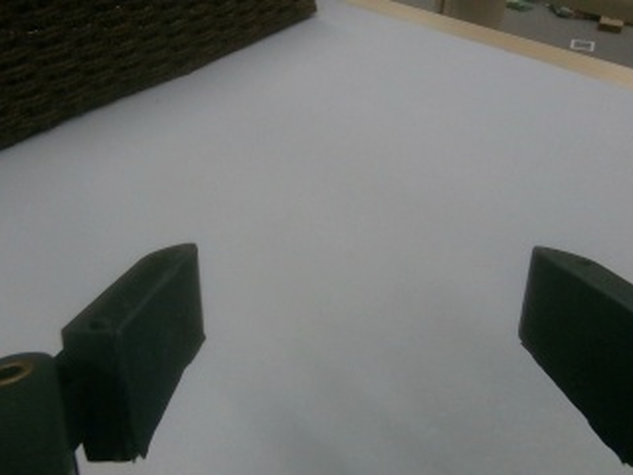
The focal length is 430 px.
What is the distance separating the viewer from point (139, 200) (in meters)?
0.273

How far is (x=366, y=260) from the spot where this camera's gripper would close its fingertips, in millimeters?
124

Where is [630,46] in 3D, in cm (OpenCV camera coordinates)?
(133.9, -81.5, 180.5)

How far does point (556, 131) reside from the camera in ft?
1.038

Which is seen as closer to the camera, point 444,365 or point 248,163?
point 444,365

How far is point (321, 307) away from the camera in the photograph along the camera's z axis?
8.48 inches

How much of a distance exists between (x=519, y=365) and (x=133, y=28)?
35.9 centimetres

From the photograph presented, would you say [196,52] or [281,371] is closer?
[281,371]

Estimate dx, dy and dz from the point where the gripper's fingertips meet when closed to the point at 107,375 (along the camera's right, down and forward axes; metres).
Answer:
(-0.042, 0.015, -0.046)

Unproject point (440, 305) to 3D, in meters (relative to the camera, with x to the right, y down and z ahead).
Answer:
(0.062, 0.034, 0.214)

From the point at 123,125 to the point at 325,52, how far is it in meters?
0.202

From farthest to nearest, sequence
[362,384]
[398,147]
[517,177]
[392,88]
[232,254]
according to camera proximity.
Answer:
1. [392,88]
2. [398,147]
3. [517,177]
4. [232,254]
5. [362,384]

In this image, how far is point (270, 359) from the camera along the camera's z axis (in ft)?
0.646

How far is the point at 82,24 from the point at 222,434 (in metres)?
0.305

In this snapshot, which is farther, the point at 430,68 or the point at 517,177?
the point at 430,68

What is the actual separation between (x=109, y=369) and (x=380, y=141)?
27.3 cm

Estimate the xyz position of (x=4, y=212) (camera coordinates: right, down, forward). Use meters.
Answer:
(-0.194, -0.015, 0.268)

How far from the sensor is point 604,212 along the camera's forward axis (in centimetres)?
25.7

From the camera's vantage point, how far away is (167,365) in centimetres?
8.1

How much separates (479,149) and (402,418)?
0.203m

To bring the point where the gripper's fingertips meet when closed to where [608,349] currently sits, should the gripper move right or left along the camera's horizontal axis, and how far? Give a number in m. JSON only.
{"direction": "right", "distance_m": 0.042}

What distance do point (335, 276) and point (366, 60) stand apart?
257 mm

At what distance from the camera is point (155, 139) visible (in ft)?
1.050

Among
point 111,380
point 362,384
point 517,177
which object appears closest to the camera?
point 111,380

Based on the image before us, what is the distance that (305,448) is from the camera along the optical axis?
0.557ft

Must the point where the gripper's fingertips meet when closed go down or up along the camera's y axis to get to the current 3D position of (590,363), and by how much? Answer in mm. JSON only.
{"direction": "down", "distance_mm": 17}

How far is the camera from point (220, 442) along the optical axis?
0.172 meters
